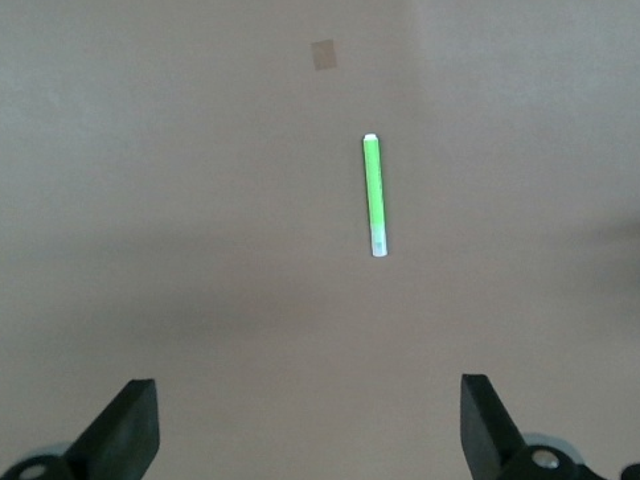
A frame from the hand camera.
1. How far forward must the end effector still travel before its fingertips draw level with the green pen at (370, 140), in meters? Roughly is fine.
0.39
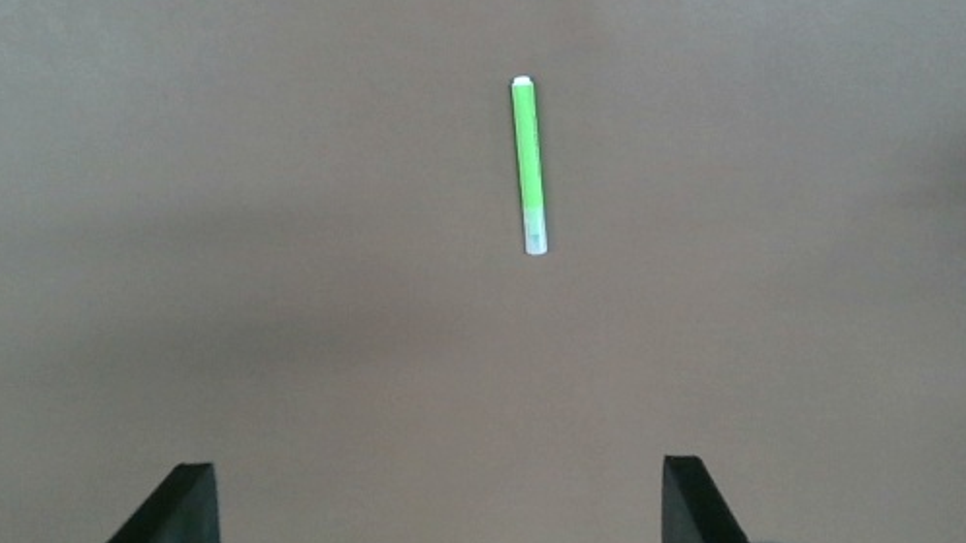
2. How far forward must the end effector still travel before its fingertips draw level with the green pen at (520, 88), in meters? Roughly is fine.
0.40
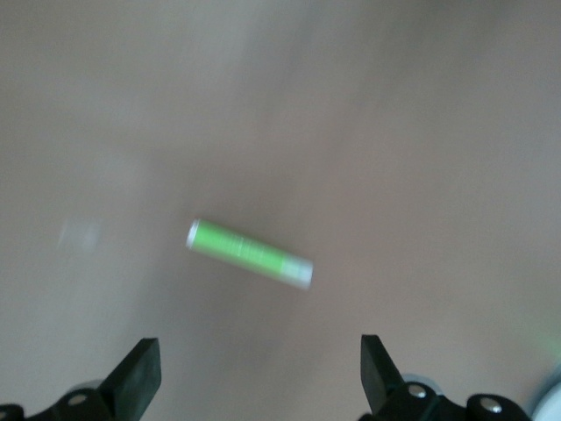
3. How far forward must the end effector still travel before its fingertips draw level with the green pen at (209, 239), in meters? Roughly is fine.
0.17
